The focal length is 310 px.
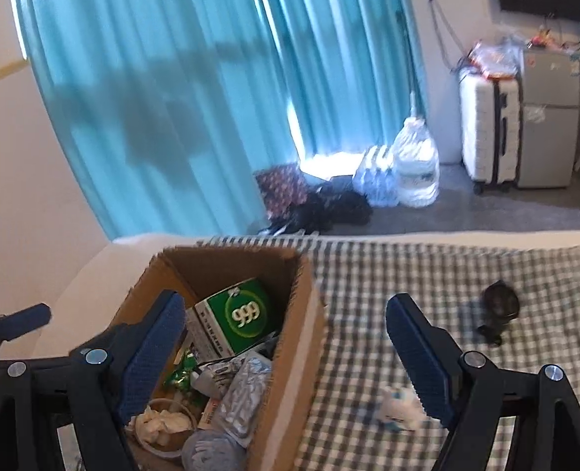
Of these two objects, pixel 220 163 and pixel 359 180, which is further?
pixel 359 180

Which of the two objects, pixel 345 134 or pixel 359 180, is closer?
pixel 359 180

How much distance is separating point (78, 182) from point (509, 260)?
91.5 centimetres

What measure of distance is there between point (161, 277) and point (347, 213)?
1261mm

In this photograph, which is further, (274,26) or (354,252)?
(274,26)

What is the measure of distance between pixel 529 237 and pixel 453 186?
1.33m

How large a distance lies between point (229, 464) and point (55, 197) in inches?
26.85

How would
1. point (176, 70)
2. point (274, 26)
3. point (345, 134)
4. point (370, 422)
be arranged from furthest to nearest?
point (345, 134)
point (274, 26)
point (176, 70)
point (370, 422)

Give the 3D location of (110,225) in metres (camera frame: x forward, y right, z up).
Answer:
(0.822, -0.543, 0.023)

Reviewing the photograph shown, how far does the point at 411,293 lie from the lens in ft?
1.36

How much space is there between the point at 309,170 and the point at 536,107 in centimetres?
149.6

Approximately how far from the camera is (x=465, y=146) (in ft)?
5.17

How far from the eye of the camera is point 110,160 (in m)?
0.79

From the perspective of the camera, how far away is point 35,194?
1.723 ft

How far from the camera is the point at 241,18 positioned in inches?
55.16

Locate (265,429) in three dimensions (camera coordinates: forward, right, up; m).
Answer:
(0.207, -0.019, -0.153)

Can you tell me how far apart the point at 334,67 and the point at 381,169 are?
2.518 ft

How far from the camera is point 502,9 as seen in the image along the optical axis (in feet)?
3.44

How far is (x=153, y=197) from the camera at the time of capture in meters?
0.96

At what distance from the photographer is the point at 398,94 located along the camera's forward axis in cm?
170.9

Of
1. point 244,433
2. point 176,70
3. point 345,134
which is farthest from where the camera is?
point 345,134

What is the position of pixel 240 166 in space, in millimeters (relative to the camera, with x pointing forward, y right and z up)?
(1378, -230, 317)

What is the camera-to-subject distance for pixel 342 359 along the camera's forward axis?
376 millimetres
